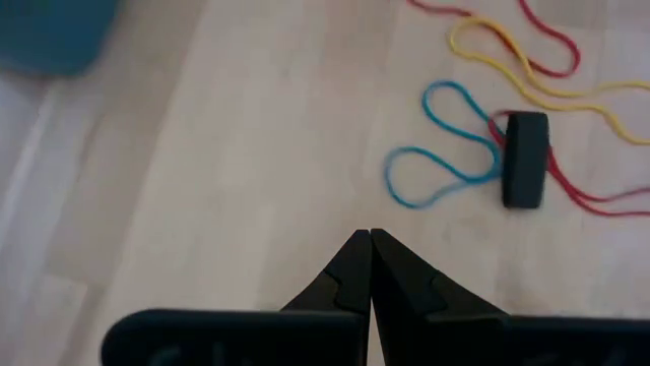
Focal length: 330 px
depth at the small black block at (x=526, y=133) - 19.4 cm.
the small black block at (x=526, y=133) measured length - 5.8 cm.
